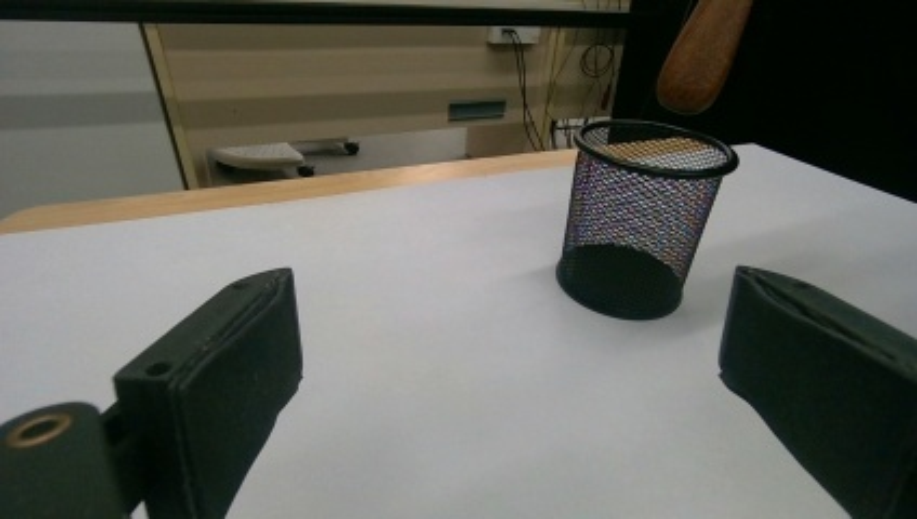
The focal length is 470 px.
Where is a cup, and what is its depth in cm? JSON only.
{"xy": [643, 221], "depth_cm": 25.4}
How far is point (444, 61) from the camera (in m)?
1.429
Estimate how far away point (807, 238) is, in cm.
39.0
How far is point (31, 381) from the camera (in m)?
0.220
